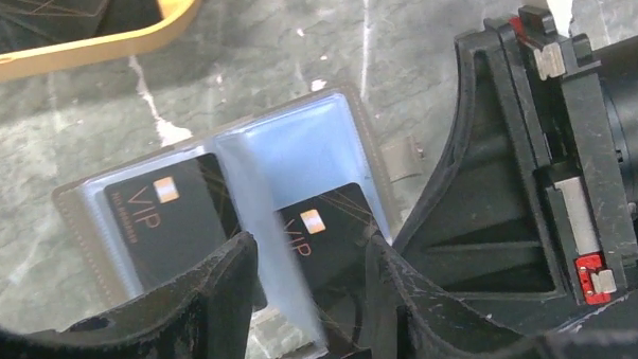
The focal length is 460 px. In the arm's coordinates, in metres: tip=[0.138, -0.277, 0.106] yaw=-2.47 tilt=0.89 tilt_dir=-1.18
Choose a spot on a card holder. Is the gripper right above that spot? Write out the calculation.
Card holder: pixel (305, 139)
Going straight down, the gripper lands at: (269, 219)
Offset right in the image ≈ 0.022 m
Offset up in the image ≈ 0.039 m
Image right, in the arm's axes = (cos(yaw), sin(yaw)) = (cos(-2.47), sin(-2.47)) = (-0.783, -0.622)
Image up, in the arm's axes = (-sin(yaw), cos(yaw)) = (0.622, -0.783)
Move = offset right × image right + offset up × image up = 0.022 × (-0.783, -0.622) + 0.039 × (0.622, -0.783) = (0.007, -0.044) m
Target = tip + move = (0.138, -0.277) + (0.007, -0.044) = (0.145, -0.321) m
Distance to move = √(0.007² + (-0.044)²) = 0.045 m
Lined up (within 0.02 m)? 0.045 ≥ 0.02, so no
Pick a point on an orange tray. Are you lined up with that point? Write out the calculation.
Orange tray: pixel (95, 43)
Going straight down, the gripper lands at: (269, 219)
Offset right in the image ≈ -0.071 m
Offset up in the image ≈ 0.072 m
Image right, in the arm's axes = (cos(yaw), sin(yaw)) = (cos(-2.47), sin(-2.47)) = (-0.783, -0.622)
Image up, in the arm's axes = (-sin(yaw), cos(yaw)) = (0.622, -0.783)
Move = offset right × image right + offset up × image up = -0.071 × (-0.783, -0.622) + 0.072 × (0.622, -0.783) = (0.100, -0.012) m
Target = tip + move = (0.138, -0.277) + (0.100, -0.012) = (0.238, -0.289) m
Distance to move = √(0.100² + (-0.012)²) = 0.101 m
Lined up (within 0.02 m)? 0.101 ≥ 0.02, so no
